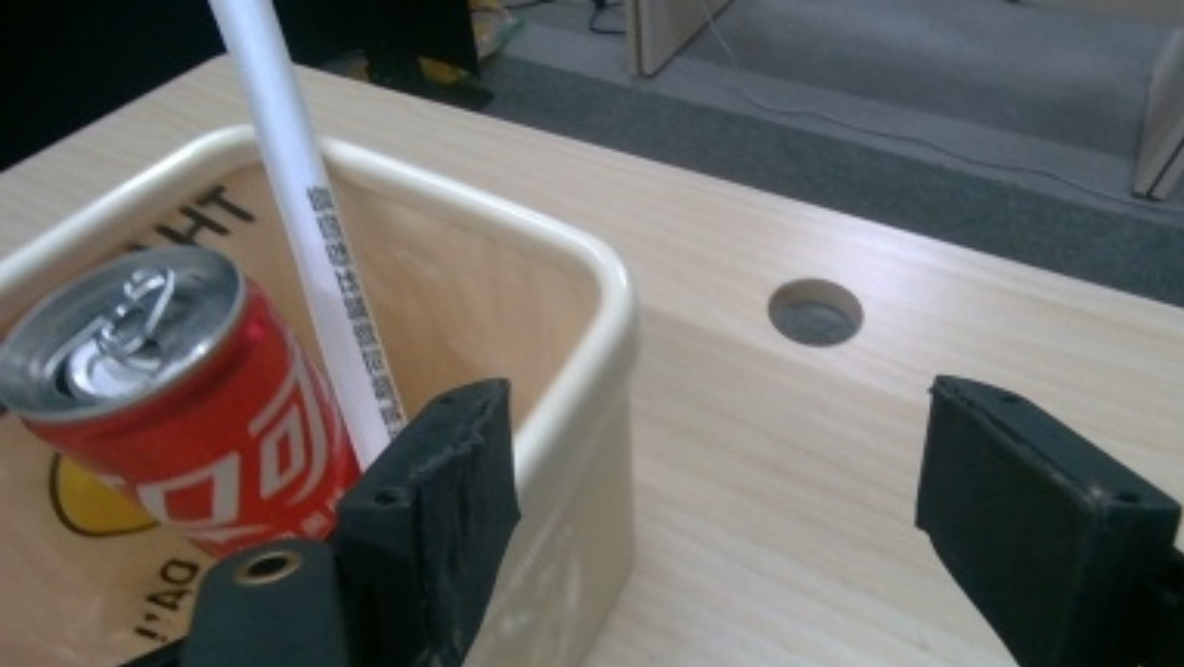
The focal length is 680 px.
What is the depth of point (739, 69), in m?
1.759
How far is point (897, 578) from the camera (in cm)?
26.8
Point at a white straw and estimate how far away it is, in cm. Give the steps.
Pixel: (354, 383)
Edges: (289, 233), (339, 217)
Size in the image = sqrt((339 - 289)^2 + (233 - 217)^2) = 52 px
True size: about 1.3 cm
Depth = focal length * true size / size in the image = 680 * 1.3 / 52 = 17.0 cm
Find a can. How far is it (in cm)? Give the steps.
Pixel: (162, 380)
Edges: (127, 494), (265, 295)
Size in the image = sqrt((265 - 127)^2 + (494 - 295)^2) = 242 px
True size: about 5.6 cm
Depth = focal length * true size / size in the image = 680 * 5.6 / 242 = 15.7 cm
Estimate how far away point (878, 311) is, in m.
0.356
